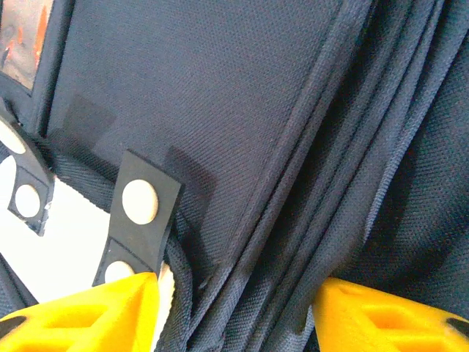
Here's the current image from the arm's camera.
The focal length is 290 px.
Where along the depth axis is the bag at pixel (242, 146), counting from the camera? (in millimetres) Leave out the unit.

92

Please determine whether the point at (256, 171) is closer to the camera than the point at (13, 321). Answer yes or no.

no

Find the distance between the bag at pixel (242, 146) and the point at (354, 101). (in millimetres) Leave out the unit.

35

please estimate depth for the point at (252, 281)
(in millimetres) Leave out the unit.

91

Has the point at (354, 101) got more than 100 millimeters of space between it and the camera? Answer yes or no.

no

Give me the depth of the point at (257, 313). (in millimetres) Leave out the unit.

90

